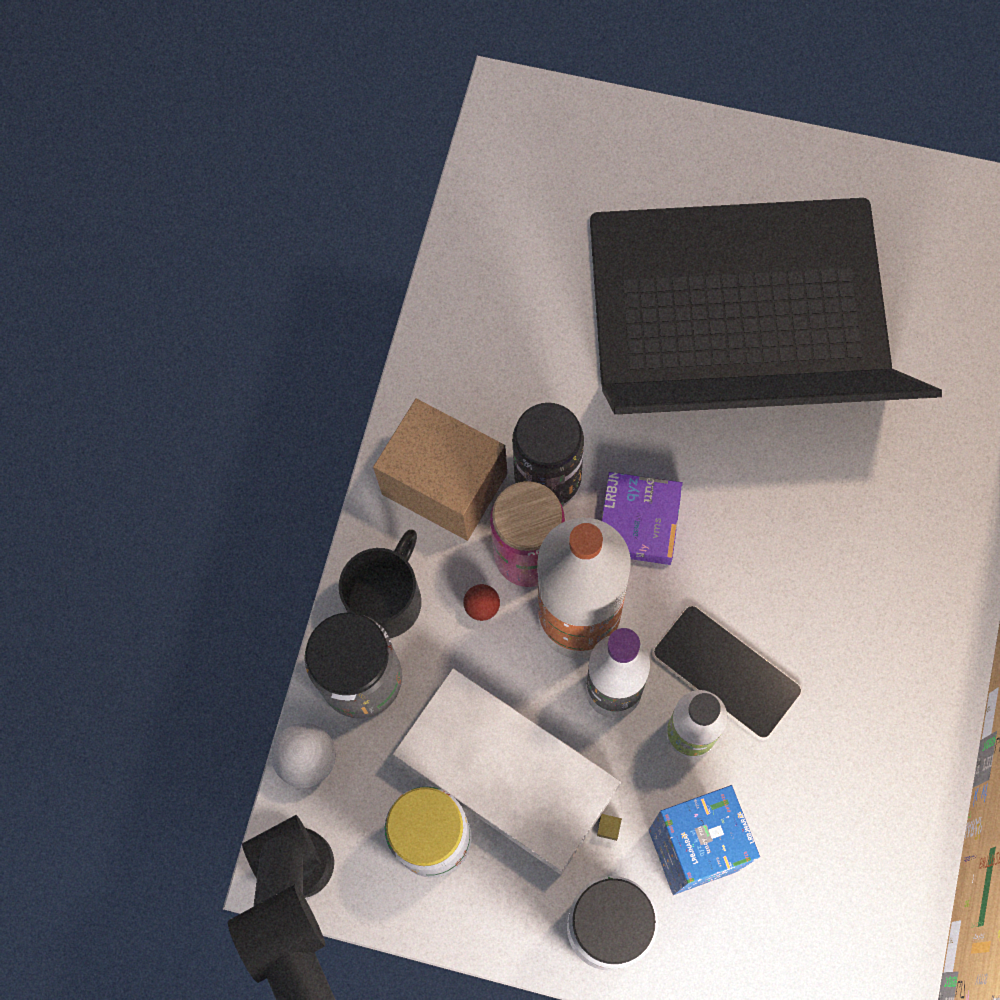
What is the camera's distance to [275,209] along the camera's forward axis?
2749mm

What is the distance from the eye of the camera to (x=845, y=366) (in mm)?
1758

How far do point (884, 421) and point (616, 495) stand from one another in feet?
1.049

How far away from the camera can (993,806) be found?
1.521 metres

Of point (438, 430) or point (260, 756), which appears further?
point (260, 756)

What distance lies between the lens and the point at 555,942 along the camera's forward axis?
158.8 cm

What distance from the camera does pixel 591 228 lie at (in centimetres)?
182.1

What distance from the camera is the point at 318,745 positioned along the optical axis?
159.6 centimetres

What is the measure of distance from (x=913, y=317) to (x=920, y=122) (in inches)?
43.91

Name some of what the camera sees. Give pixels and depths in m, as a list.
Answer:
- box (703, 840): 1.439 m

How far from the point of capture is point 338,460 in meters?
2.602

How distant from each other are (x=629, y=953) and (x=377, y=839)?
1.043ft

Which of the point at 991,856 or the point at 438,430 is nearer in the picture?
the point at 991,856

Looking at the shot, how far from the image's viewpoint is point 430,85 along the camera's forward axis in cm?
281.6

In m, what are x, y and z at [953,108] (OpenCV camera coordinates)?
(0.808, -0.698, 2.772)

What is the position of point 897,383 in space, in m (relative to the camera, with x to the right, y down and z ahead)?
(0.414, -0.121, 1.620)

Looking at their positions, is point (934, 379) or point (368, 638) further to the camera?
point (934, 379)

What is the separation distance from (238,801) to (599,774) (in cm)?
100.5
